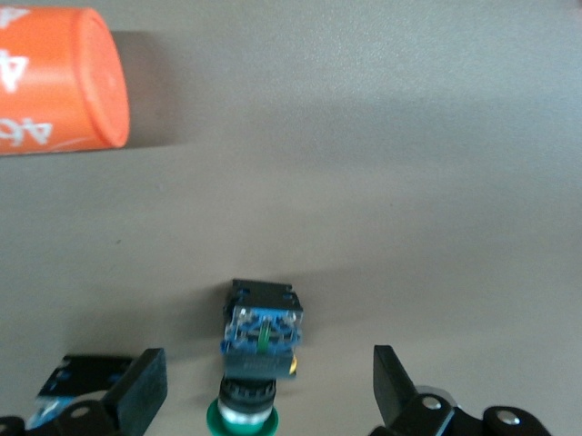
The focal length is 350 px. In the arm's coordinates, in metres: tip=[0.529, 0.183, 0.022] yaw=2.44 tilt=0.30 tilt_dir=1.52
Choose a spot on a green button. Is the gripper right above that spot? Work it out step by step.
Green button: pixel (258, 344)
Where the gripper would land: (270, 348)
Gap right in the image: about -0.006 m
Gap up in the image: about 0.003 m
Image right, in the arm's axes = (cos(yaw), sin(yaw)) = (cos(2.44), sin(2.44)) = (-0.764, 0.645)
Image up, in the arm's axes = (-sin(yaw), cos(yaw)) = (-0.645, -0.764)
Move = gap right * image right + gap up * image up = -0.006 * (-0.764, 0.645) + 0.003 * (-0.645, -0.764) = (0.003, -0.006) m
New position = tip + move = (0.529, 0.183) + (0.003, -0.006) = (0.532, 0.177) m
Length of the move = sqrt(0.003^2 + (-0.006)^2) = 0.007 m
Lined up (within 0.02 m)? 0.007 < 0.02, so yes
